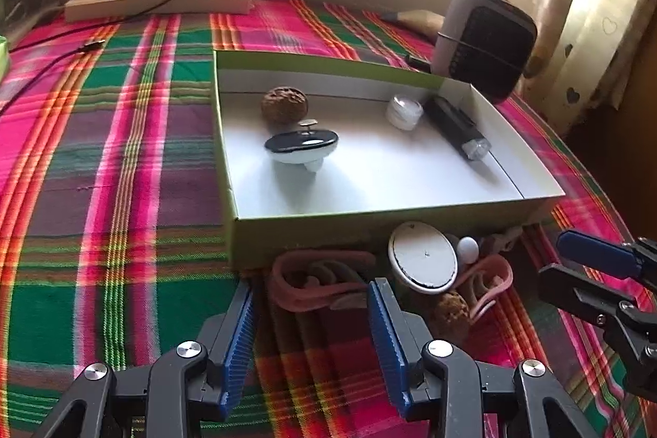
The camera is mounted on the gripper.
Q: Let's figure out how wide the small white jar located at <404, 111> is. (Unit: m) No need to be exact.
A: 0.03
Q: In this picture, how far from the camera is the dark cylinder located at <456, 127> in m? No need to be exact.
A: 0.24
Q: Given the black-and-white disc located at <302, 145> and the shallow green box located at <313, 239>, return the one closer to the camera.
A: shallow green box
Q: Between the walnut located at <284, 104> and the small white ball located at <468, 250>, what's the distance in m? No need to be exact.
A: 0.13
